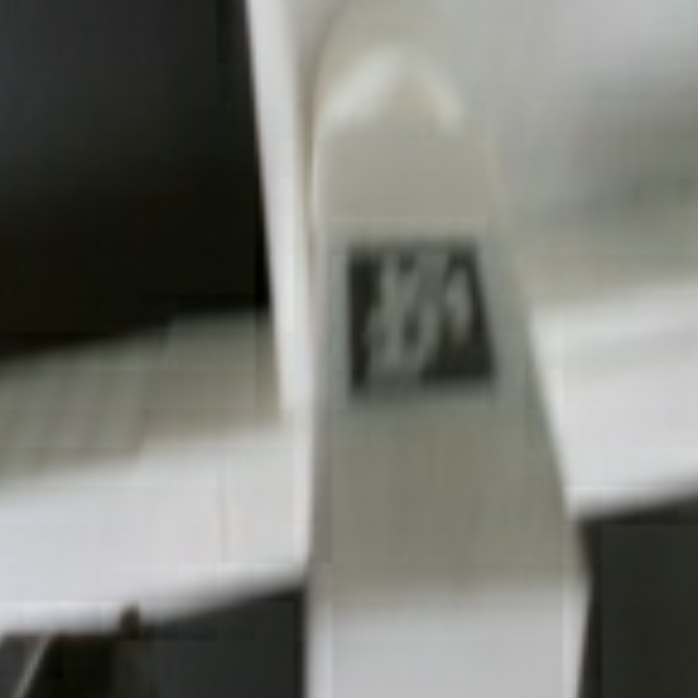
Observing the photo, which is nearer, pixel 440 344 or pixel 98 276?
pixel 440 344

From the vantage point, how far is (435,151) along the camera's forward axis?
13.1 centimetres

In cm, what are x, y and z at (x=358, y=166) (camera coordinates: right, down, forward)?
(0.2, -1.8, 13.0)

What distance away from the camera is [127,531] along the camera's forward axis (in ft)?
0.575

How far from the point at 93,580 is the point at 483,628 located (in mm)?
120

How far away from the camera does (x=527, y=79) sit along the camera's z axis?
176 mm

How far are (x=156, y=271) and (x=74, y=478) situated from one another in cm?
3.4

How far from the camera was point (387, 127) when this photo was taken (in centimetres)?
13.6

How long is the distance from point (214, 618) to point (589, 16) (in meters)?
0.136

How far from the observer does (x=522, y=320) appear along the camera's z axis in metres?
0.106

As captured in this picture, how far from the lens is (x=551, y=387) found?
0.553ft

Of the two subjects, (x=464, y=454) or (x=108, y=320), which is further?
(x=108, y=320)

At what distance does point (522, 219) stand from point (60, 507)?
11.3 cm

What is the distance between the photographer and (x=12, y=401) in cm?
19.0

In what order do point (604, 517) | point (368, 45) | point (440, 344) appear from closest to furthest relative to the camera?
point (440, 344), point (368, 45), point (604, 517)

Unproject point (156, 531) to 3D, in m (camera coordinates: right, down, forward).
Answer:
(-0.043, 0.023, 0.175)

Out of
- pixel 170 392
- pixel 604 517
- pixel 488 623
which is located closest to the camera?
pixel 488 623

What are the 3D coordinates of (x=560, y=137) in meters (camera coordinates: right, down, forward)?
(0.052, -0.029, 0.181)

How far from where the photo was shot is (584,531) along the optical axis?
0.706 ft

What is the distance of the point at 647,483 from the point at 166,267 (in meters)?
0.120

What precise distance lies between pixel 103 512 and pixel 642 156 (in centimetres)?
13.5

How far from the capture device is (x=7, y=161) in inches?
7.16

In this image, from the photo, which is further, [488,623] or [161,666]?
[161,666]
